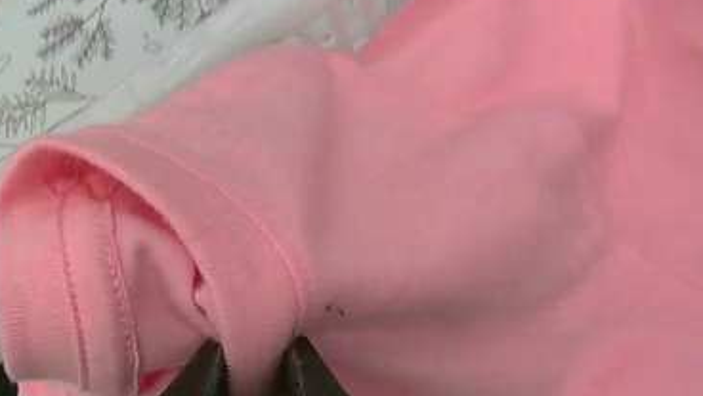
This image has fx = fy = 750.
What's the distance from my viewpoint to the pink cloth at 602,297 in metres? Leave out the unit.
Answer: 0.205
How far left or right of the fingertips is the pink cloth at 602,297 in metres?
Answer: right by 0.095
